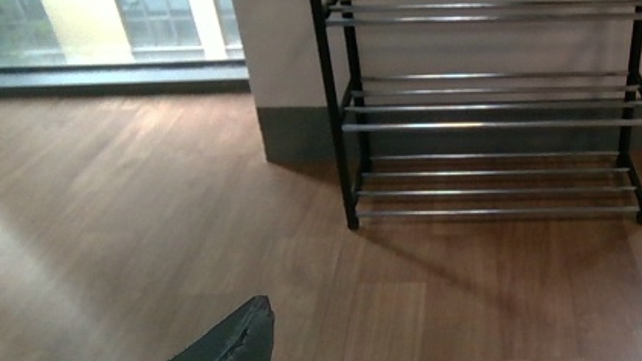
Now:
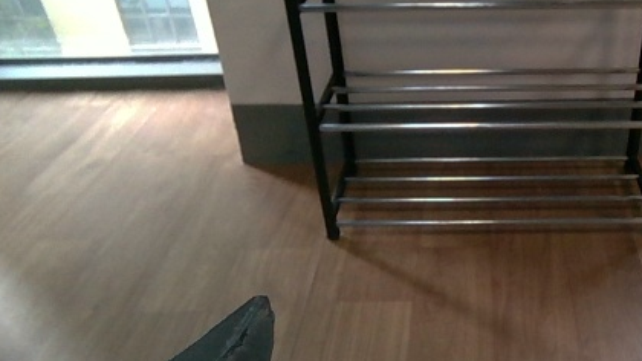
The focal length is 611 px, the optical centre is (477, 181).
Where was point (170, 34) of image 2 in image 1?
[171, 36]
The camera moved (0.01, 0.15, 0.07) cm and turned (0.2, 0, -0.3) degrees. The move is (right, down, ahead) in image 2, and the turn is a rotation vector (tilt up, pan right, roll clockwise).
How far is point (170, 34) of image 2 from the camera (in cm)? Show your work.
Same point in image 1: (171, 36)
Lens distortion: small
With the camera's turn undone = (171, 36) rotated by (-0.2, 0, 0.3) degrees = (172, 37)
Shift in y = 37 - 34 = 3 px, too small to triangulate
Estimated depth ~ 137.1 cm
